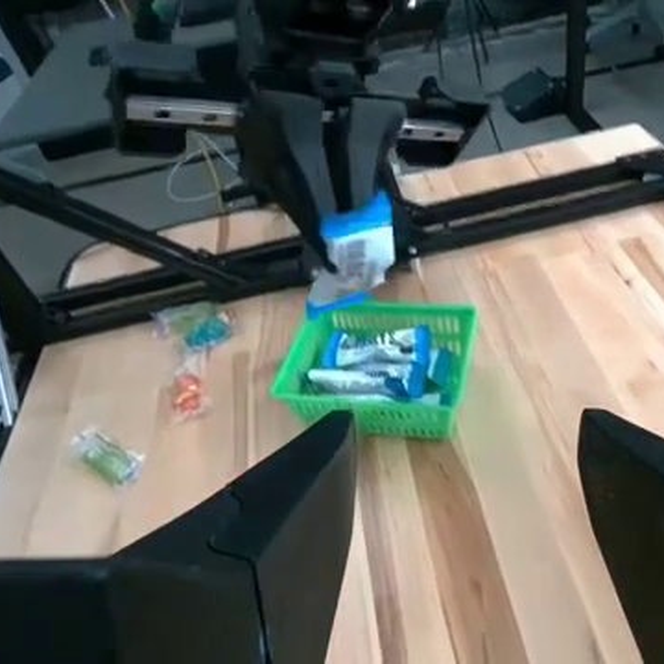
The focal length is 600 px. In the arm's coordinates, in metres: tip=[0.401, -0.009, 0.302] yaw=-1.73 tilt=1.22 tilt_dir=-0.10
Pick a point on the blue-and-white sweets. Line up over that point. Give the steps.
Blue-and-white sweets: pixel (373, 353)
Spot straight below the gripper: below the image
Gap right in the image ≈ -0.085 m
Gap up in the image ≈ 0.292 m
Image right, in the arm's axes = (cos(yaw), sin(yaw)) = (cos(-1.73), sin(-1.73)) = (-0.159, -0.987)
Image up, in the arm's axes = (-sin(yaw), cos(yaw)) = (0.987, -0.159)
Move = gap right × image right + gap up × image up = -0.085 × (-0.159, -0.987) + 0.292 × (0.987, -0.159) = (0.302, 0.037) m
Goal = tip + move = (0.401, -0.009) + (0.302, 0.037) = (0.703, 0.028) m
Length of the move = √(0.302² + 0.037²) = 0.304 m
Lined up already (within 0.02 m)? 0.304 ≥ 0.02, so no
